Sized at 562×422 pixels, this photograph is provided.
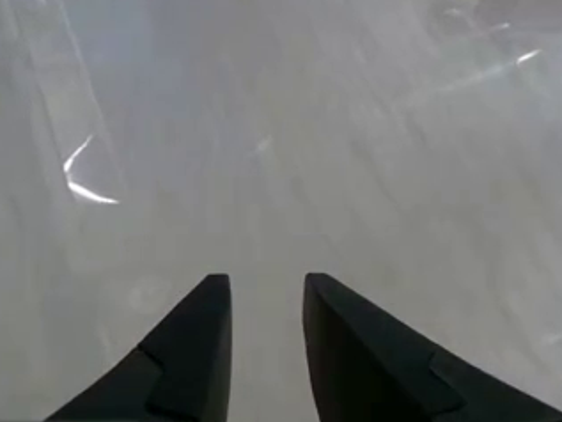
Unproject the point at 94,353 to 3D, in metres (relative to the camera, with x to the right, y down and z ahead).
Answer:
(-0.059, 0.045, 0.178)

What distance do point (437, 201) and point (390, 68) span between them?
0.221 ft

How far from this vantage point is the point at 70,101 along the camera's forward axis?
232 millimetres

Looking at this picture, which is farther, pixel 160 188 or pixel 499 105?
pixel 499 105

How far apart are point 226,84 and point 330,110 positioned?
0.148 ft

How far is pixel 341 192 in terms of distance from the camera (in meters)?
0.21

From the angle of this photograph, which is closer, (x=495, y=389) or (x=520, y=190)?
(x=495, y=389)

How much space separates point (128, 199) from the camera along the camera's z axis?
0.21 m

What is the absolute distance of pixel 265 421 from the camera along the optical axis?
0.560 feet

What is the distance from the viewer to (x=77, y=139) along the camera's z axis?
22.2cm

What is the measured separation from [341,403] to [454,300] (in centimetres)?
11.9

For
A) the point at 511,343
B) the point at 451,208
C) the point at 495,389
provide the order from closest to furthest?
1. the point at 495,389
2. the point at 511,343
3. the point at 451,208

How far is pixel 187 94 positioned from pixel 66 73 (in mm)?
55

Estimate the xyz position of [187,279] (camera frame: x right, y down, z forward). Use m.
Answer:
(-0.032, 0.023, 0.193)

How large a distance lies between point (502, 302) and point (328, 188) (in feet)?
0.23

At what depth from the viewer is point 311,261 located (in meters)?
0.20

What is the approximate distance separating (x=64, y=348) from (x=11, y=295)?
28mm

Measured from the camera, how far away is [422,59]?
0.25m

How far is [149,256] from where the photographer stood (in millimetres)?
197

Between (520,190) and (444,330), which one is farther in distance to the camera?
(520,190)

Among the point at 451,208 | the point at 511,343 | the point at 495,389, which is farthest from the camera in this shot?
the point at 451,208

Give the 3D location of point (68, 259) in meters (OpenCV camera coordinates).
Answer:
(-0.074, 0.017, 0.194)

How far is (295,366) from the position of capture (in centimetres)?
18.0
